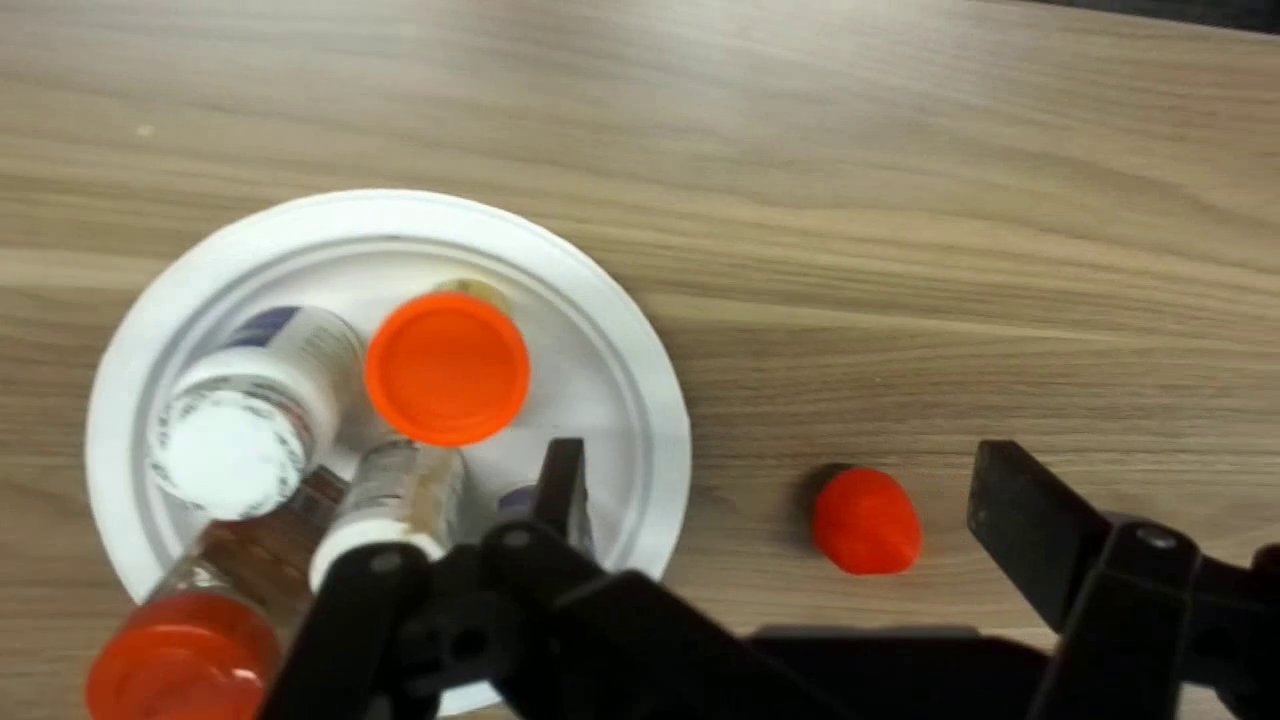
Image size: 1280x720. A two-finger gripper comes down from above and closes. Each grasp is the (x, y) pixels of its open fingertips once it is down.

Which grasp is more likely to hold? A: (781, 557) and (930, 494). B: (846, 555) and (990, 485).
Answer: A

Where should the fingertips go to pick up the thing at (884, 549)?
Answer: [[793, 552], [908, 458]]

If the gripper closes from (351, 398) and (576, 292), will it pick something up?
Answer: No

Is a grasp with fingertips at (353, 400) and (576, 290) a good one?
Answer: No

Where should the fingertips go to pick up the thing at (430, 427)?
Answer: [[345, 278], [549, 418]]

